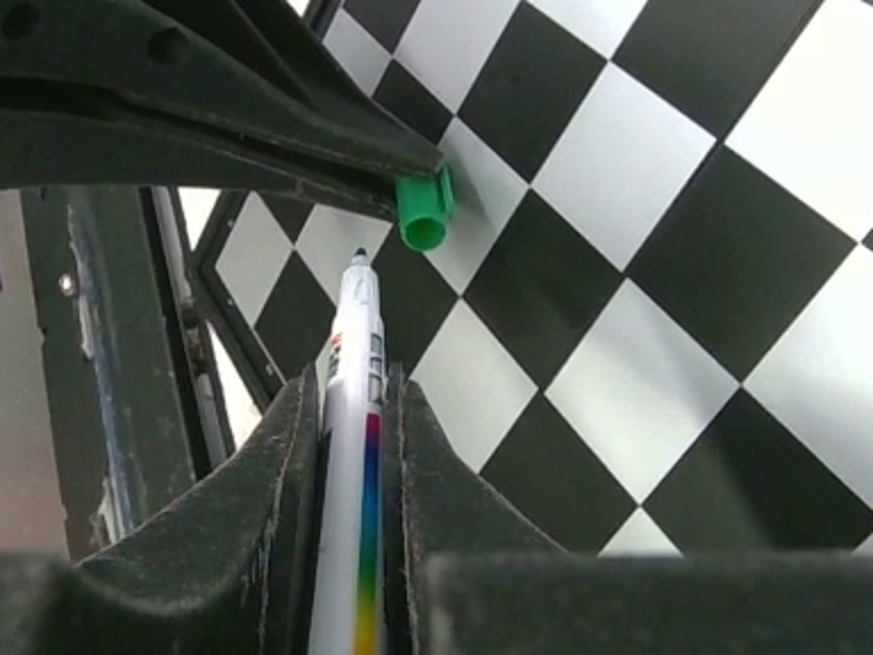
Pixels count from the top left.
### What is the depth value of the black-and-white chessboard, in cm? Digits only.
18.5

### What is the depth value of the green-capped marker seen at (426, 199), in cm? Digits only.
22.0

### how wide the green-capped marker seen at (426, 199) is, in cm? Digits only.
1.4

